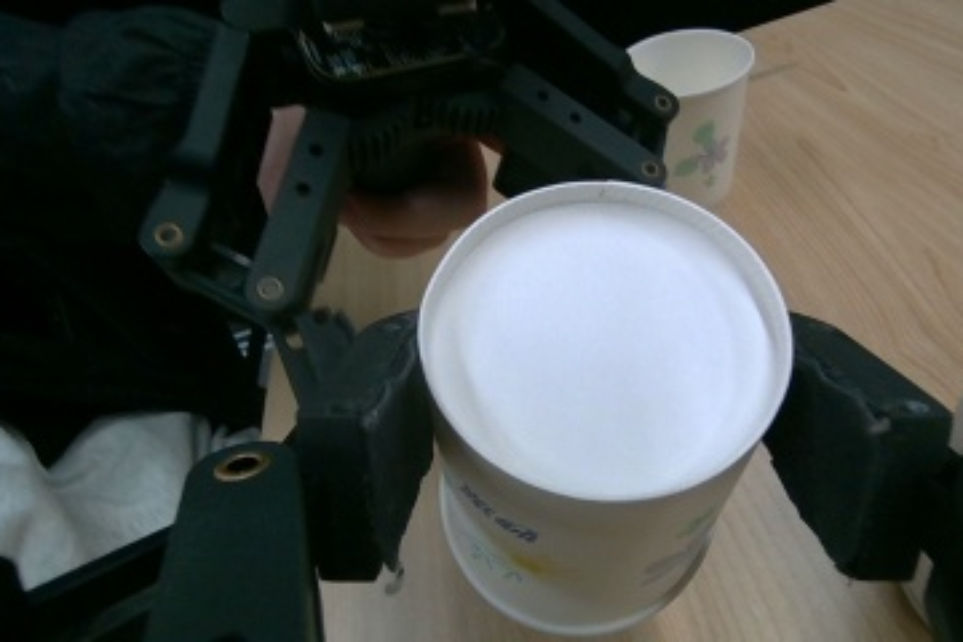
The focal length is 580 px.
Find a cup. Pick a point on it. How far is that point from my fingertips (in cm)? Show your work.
Where the fingertips would meet: at (593, 354), depth ≈ 11.2 cm
Cup: at (603, 349), depth ≈ 8.6 cm
Ahead = object depth − fingertip depth = 8.6 − 11.2 = -2.6 cm
Right of the fingertips ≈ -0.1 cm
Down from the fingertips ≈ -0.2 cm
Distance = √(ahead² + right² + down²) = √((-2.6)² + (-0.1)² + (-0.2)²) = 2.6 cm
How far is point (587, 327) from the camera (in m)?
0.088
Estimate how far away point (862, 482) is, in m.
0.071
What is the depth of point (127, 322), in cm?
35.0
